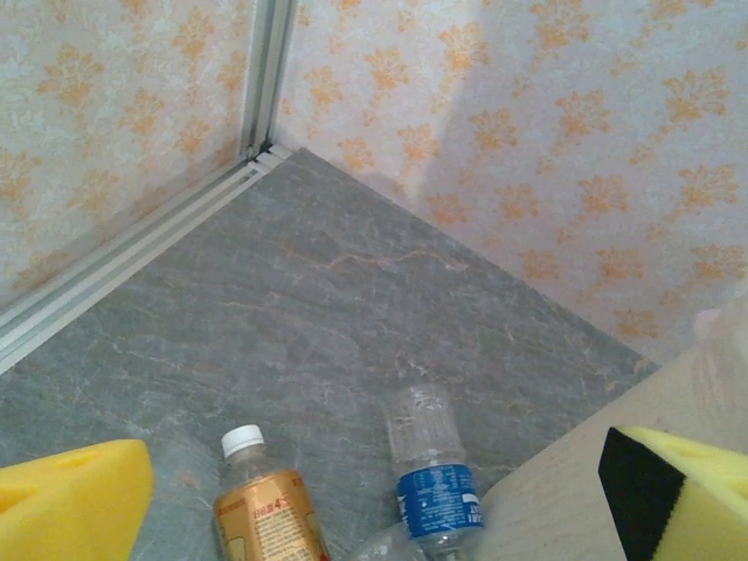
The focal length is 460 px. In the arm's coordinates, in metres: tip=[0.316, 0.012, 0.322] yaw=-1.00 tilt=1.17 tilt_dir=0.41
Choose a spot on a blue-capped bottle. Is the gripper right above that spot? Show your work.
Blue-capped bottle: pixel (437, 497)
Spot straight below the gripper: below the image
Gap right in the image ≈ 0.141 m
Gap up in the image ≈ 0.064 m
Image right, in the arm's axes = (cos(yaw), sin(yaw)) = (cos(-1.00), sin(-1.00)) = (0.540, -0.841)
Image up, in the arm's axes = (-sin(yaw), cos(yaw)) = (0.841, 0.540)
Move = gap right × image right + gap up × image up = 0.141 × (0.540, -0.841) + 0.064 × (0.841, 0.540) = (0.130, -0.084) m
Target = tip + move = (0.316, 0.012) + (0.130, -0.084) = (0.446, -0.072) m
Length of the move = √(0.130² + (-0.084)²) = 0.155 m
Lined up (within 0.02 m)? 0.155 ≥ 0.02, so no
